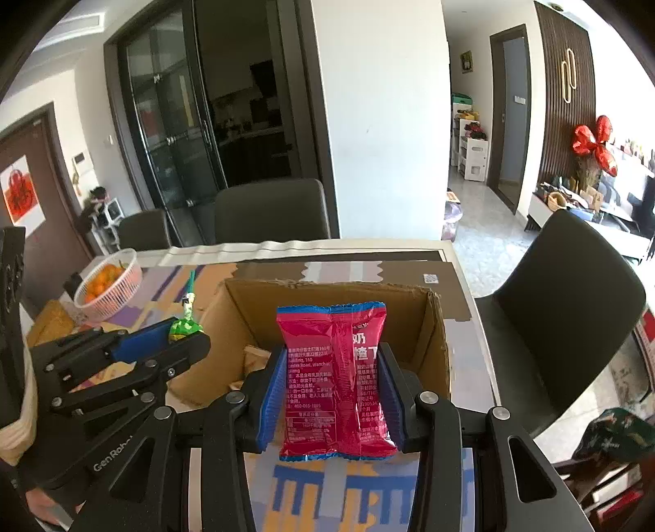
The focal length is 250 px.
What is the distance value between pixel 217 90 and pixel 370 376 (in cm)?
404.6

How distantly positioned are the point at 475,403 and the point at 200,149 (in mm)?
1799

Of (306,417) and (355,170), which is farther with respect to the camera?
(355,170)

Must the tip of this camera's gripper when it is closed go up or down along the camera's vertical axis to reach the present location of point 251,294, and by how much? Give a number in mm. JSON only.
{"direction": "up", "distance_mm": 22}

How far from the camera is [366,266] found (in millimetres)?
517

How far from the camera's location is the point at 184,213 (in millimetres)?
1681

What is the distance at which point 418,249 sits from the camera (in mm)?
542

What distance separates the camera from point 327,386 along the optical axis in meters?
0.11

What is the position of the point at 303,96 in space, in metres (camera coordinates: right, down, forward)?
(-0.146, -0.985, 1.069)

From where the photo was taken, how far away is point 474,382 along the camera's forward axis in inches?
11.56

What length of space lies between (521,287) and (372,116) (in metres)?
0.97

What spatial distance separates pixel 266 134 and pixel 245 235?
2838mm

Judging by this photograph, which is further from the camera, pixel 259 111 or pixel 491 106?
pixel 259 111

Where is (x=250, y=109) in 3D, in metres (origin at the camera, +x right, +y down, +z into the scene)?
(-1.165, -2.499, 2.885)

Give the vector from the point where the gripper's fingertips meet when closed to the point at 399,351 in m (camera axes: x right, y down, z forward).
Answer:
(0.087, 0.053, 0.179)

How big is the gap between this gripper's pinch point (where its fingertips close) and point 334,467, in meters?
0.21

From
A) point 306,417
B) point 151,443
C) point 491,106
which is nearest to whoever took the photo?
point 151,443

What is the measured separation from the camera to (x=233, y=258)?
0.60 metres

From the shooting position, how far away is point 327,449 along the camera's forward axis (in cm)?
9.7

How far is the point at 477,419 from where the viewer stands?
67 millimetres

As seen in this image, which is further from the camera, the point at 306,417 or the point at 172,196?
the point at 172,196

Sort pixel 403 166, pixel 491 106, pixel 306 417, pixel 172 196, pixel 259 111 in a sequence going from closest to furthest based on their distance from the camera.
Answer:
1. pixel 306 417
2. pixel 403 166
3. pixel 172 196
4. pixel 491 106
5. pixel 259 111

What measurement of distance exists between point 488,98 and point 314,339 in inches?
145.46

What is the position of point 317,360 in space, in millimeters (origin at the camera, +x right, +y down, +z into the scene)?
(-7, 36, 114)

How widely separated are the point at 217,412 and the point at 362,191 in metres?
1.33

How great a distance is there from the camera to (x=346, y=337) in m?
0.12

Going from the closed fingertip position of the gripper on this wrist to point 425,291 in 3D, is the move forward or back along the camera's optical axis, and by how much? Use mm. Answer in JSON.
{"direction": "forward", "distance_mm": 103}
